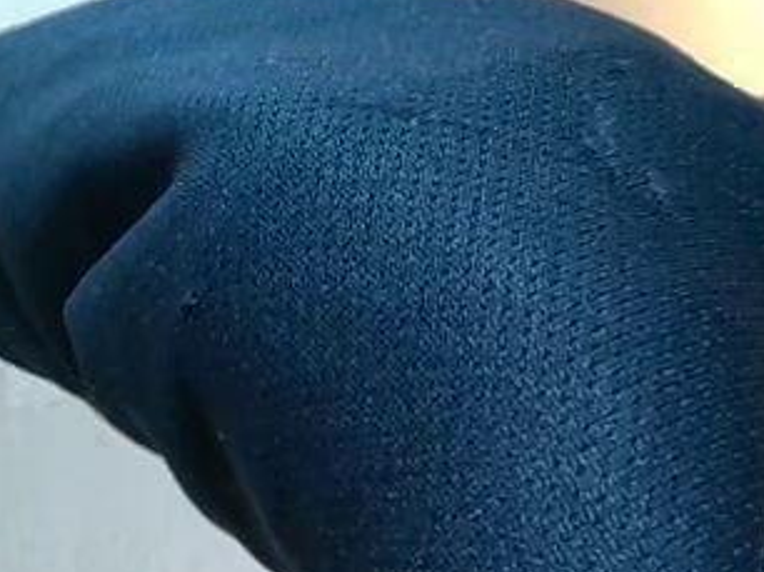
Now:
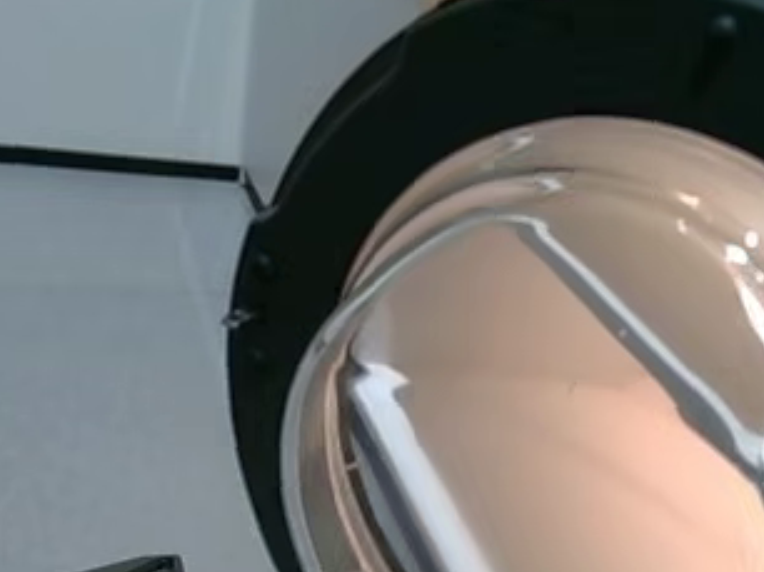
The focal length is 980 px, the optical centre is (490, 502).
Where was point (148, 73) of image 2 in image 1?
hidden
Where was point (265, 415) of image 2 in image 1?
hidden
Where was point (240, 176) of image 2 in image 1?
hidden
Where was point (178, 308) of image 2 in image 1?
hidden
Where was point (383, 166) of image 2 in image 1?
hidden
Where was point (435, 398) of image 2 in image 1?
hidden
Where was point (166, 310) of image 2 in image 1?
hidden
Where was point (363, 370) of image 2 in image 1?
hidden
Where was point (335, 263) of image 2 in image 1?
hidden
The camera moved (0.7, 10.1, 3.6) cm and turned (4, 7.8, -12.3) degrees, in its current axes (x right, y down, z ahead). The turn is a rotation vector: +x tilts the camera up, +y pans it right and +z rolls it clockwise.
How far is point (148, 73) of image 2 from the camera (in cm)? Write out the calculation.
Same point in image 1: hidden, so can't triangulate
Estimated depth ≈ 166.2 cm
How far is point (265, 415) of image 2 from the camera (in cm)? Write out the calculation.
Same point in image 1: hidden, so can't triangulate
Estimated depth ≈ 53.1 cm
